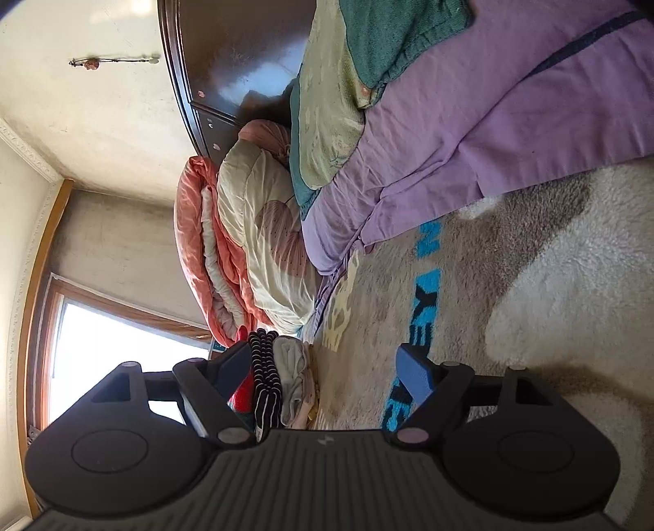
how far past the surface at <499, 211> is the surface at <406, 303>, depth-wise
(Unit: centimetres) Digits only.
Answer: 8.3
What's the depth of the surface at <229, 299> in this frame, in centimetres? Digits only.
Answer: 84.5
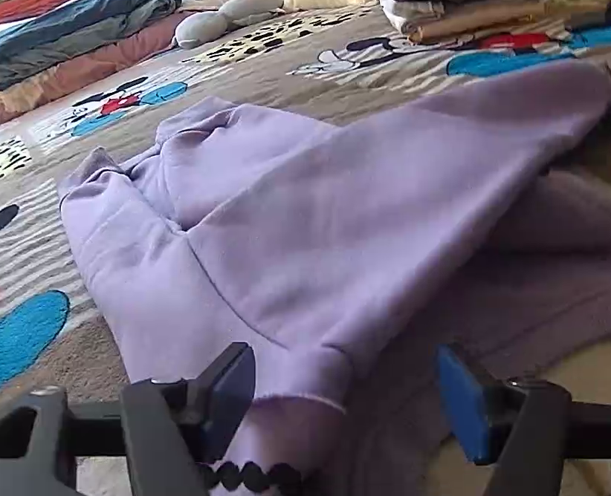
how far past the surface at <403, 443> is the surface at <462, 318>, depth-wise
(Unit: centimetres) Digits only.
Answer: 3.3
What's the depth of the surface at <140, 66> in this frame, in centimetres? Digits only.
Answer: 111.8
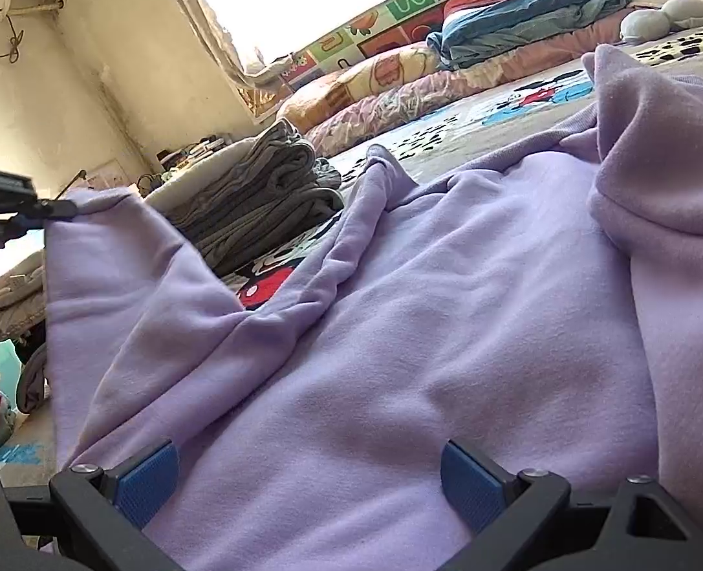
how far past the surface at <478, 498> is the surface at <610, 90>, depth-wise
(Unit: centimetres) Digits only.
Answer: 4.1
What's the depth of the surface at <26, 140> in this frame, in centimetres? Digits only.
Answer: 172.1
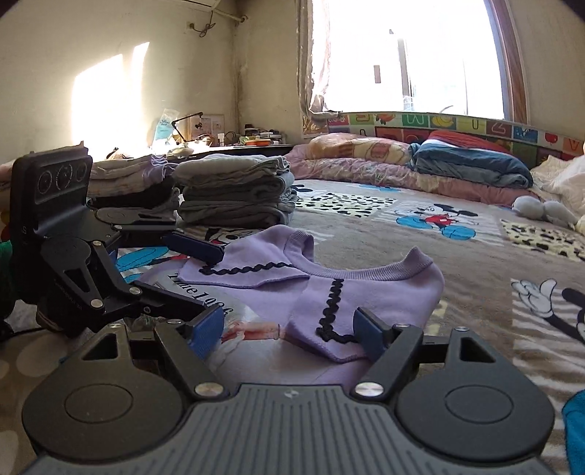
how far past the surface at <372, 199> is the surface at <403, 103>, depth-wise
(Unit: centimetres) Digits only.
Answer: 59.4
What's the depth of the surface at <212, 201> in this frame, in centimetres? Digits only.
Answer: 54.6
